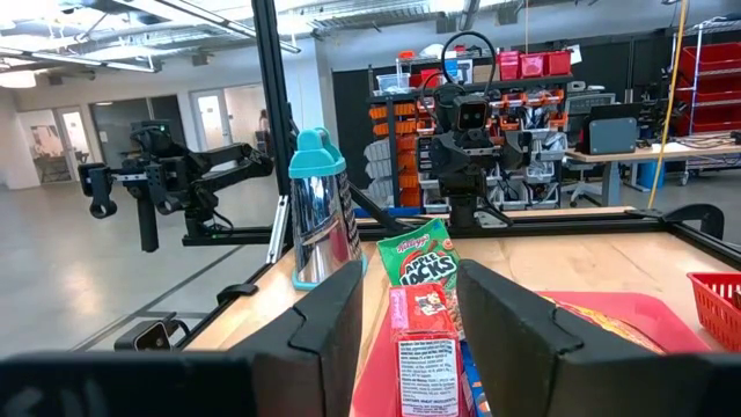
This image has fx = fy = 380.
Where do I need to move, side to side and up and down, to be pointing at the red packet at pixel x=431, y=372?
0.026 meters to the right and 0.120 meters down.
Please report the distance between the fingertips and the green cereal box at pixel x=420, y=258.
0.266 meters.
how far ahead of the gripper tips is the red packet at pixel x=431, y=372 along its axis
0.087 meters.
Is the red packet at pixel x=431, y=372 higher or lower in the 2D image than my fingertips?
Lower.
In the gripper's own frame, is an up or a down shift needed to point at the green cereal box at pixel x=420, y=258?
Down.
